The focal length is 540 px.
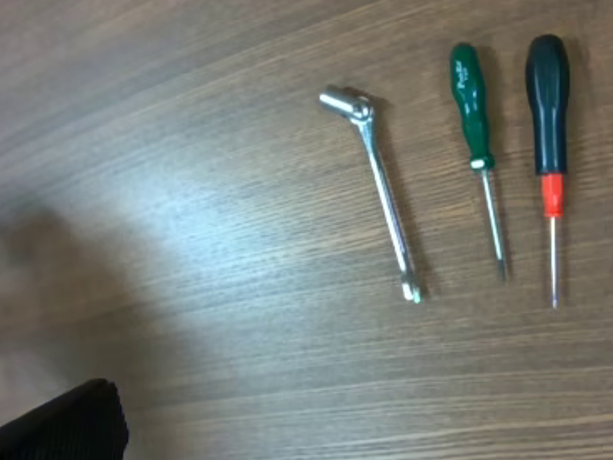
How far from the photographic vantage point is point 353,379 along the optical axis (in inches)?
13.58

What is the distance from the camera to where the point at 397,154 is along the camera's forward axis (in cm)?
33.0

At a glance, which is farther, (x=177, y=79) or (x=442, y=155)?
(x=177, y=79)

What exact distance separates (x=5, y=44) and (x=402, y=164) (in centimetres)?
36.8

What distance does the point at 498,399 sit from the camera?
0.303 m

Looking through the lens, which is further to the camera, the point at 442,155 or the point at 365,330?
the point at 365,330

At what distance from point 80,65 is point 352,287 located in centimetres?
28.4

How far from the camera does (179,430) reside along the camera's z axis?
40.8cm

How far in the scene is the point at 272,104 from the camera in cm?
37.0

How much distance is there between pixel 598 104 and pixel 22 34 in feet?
1.489

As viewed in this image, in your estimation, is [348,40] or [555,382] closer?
[555,382]

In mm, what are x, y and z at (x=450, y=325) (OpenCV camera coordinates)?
(86, 57, 316)

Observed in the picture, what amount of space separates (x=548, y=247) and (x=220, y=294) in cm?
22.2

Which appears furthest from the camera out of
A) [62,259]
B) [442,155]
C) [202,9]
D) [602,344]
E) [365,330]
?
[62,259]

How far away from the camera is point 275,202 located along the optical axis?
0.370 m

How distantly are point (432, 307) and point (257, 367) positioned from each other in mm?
130

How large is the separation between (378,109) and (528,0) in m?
0.108

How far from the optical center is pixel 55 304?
46.3 centimetres

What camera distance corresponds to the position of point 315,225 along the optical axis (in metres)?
0.356

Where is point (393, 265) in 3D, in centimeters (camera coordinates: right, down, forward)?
(5.5, 2.2, 33.2)

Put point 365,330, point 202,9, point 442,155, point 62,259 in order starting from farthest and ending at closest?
1. point 62,259
2. point 202,9
3. point 365,330
4. point 442,155

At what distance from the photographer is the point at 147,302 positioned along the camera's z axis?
1.380ft

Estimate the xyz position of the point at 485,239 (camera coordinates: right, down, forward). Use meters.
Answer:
(0.105, 0.005, 0.306)
